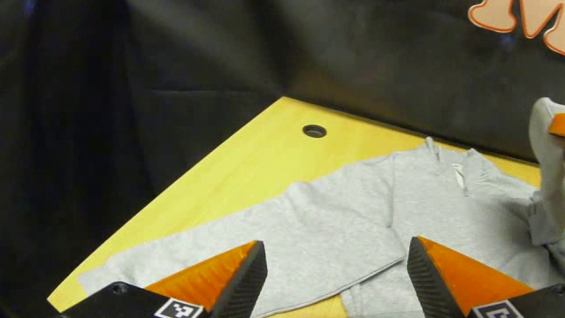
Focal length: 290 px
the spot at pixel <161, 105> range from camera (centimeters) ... 70
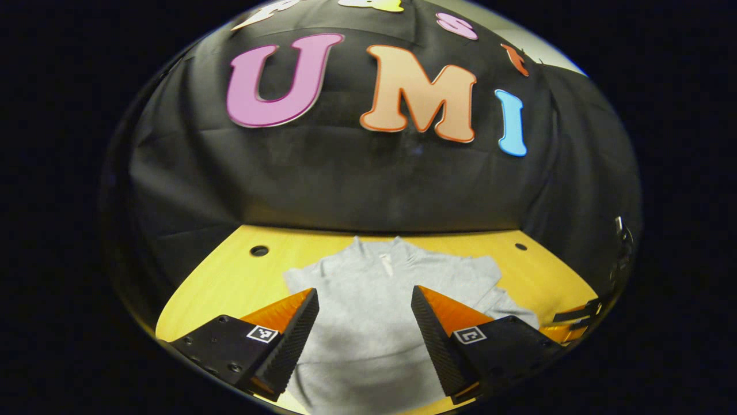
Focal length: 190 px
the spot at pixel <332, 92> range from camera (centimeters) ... 33
